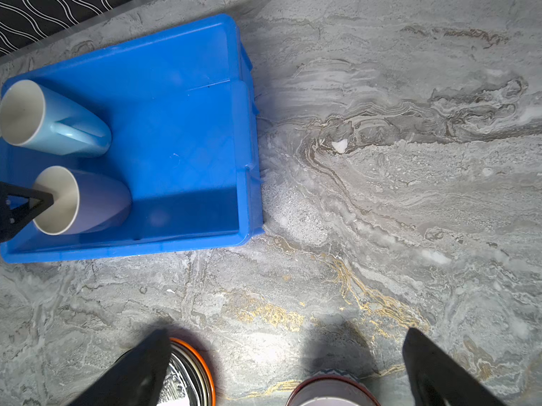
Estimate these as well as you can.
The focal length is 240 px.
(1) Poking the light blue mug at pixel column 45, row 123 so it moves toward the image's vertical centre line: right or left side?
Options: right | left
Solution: left
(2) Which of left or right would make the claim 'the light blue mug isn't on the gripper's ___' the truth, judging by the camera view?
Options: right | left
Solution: right
